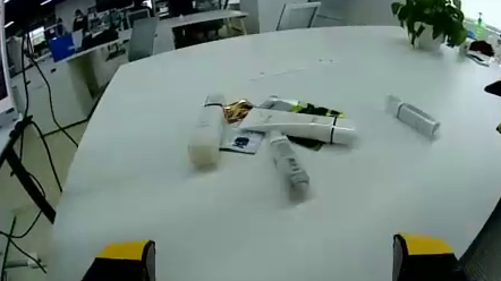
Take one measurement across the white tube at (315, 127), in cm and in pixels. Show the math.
Actual size ≈ 18.7 cm
Opposite edges: (244, 120), (355, 132)
Size in the image = √((355 − 244)² + (132 − 120)²) = 112 px
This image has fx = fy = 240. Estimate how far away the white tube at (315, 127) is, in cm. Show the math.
Distance = focal length × actual size ÷ size in the image = 240 × 18.7 ÷ 112 = 40.1 cm
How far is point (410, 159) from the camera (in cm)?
32.6
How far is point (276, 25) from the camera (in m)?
2.894
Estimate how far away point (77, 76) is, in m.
1.865
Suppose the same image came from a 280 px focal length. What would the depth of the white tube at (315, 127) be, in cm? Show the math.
Distance = focal length × actual size ÷ size in the image = 280 × 18.7 ÷ 112 = 46.8 cm
